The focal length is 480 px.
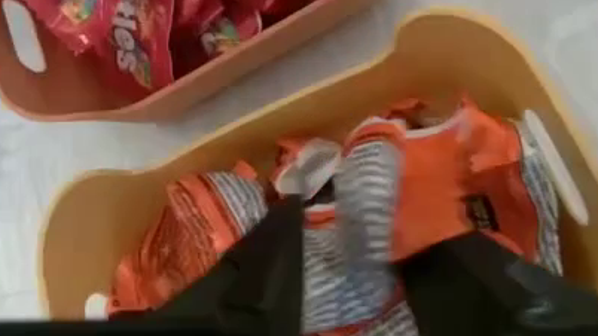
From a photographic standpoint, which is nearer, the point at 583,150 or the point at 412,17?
the point at 583,150

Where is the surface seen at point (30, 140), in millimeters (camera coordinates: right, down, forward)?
(-129, -13, 235)

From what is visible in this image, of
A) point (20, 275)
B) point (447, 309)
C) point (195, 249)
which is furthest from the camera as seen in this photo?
point (20, 275)

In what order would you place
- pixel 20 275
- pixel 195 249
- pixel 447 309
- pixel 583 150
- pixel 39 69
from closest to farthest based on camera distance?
pixel 447 309 → pixel 583 150 → pixel 195 249 → pixel 39 69 → pixel 20 275

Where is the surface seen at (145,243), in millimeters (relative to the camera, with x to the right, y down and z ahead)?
(-54, 26, 174)

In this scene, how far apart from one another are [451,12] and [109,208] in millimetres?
123

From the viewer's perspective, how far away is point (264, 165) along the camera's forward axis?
0.570 ft

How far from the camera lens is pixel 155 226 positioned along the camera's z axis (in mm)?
175

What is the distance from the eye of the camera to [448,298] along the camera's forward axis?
0.078 metres

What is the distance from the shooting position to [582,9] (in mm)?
170

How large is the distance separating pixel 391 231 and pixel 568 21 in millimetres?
122

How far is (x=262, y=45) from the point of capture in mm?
168

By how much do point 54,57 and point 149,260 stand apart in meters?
0.087

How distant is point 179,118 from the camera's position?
213 mm

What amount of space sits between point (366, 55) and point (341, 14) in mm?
22

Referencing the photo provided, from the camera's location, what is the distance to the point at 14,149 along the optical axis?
0.780 ft

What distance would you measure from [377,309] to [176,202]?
70 millimetres

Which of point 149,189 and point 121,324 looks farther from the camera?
point 149,189

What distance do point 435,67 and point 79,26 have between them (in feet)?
0.383

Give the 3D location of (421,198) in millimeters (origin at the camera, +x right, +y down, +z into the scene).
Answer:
(27, 7, 107)

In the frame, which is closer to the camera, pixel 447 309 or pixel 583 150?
pixel 447 309

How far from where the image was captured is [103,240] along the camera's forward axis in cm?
16.6

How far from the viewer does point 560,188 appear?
0.121 m
